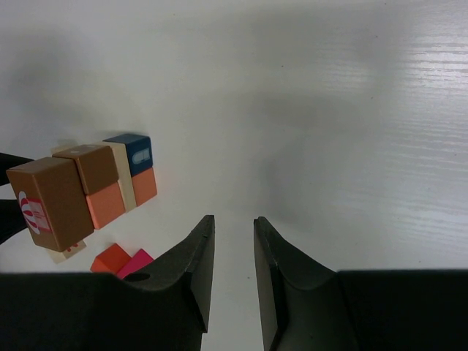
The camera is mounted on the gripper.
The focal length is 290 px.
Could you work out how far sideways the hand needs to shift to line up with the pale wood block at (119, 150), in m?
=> left by 0.093 metres
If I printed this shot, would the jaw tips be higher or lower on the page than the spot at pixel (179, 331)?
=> higher
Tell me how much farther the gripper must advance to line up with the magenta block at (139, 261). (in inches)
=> roughly 2.4 inches
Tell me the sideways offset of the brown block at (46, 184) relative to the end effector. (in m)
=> left by 0.121 metres
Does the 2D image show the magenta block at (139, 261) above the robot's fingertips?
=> nope
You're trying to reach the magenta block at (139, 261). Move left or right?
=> left
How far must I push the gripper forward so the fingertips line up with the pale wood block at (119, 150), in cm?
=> roughly 8.9 centimetres
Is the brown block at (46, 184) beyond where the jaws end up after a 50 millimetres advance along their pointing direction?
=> nope
